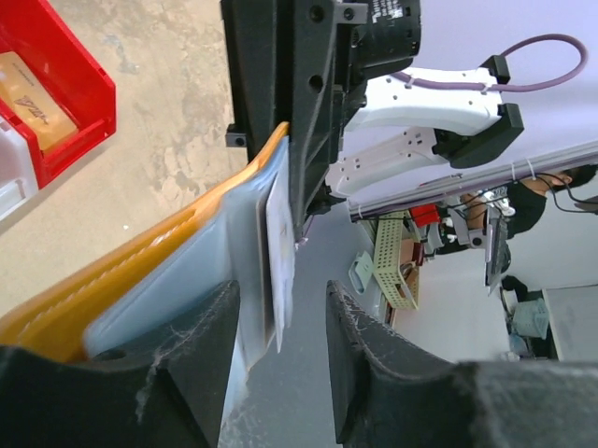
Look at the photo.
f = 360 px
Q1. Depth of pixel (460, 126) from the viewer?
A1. 42.8 cm

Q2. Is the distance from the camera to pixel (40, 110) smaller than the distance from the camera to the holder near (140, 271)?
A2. no

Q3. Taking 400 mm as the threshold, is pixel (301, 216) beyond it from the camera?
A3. no

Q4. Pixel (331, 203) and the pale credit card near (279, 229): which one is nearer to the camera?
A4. the pale credit card near (279, 229)

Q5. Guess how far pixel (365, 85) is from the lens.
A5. 34.0 cm

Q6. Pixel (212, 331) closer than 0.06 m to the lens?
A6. no

